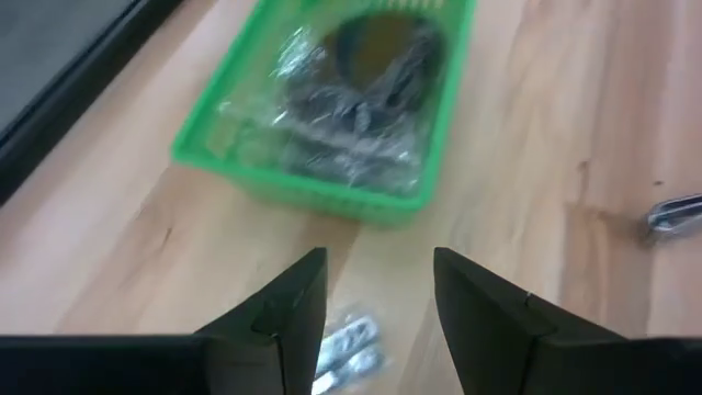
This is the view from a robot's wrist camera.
From the lens, pixel [166, 36] is about 0.281 m away.
From the lens, pixel [650, 166] is about 0.178 m away.
In this image, pixel [170, 198] is behind pixel [313, 314] by roughly 0.132 m.
Along the camera's viewing axis, pixel [511, 354] is 0.065 m out.
In camera coordinates, pixel [70, 68] has a depth of 0.253 m.
